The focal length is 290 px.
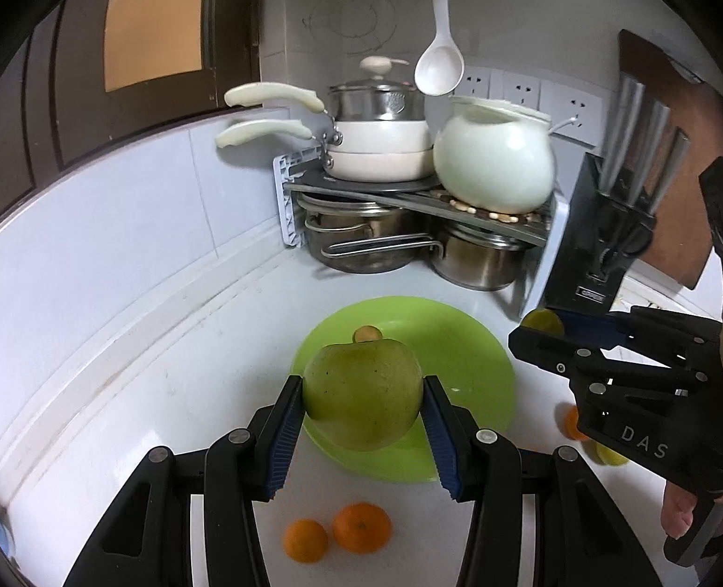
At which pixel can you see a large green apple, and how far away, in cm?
(363, 396), 9.4 cm

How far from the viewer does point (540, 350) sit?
11.9cm

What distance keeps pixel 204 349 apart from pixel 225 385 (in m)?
0.068

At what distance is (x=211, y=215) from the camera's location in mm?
359

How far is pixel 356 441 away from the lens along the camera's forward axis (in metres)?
0.095

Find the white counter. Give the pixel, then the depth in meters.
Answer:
[146,389], 0.255 meters

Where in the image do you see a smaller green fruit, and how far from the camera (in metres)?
[543,321], 0.141 metres

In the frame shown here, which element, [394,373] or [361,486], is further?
[361,486]

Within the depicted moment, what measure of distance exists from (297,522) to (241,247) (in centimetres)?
37.9

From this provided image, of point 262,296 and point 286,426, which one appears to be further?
point 262,296

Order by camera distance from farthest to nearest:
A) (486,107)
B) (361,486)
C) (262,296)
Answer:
(262,296) > (486,107) > (361,486)

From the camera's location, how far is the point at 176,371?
0.279 m

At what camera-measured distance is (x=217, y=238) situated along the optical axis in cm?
38.2

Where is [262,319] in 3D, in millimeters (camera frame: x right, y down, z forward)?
(-126, 33, 352)

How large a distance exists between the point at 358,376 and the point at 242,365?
0.241 metres

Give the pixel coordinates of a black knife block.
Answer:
(595, 258)

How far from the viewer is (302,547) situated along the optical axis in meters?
0.132

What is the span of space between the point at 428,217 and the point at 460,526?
38.9 centimetres

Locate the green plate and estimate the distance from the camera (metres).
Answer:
(478, 361), 0.278 metres

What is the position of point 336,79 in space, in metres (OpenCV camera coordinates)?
(-0.043, -0.364, 0.389)

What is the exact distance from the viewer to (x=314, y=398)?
98 millimetres

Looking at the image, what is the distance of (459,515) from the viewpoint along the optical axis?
0.542ft
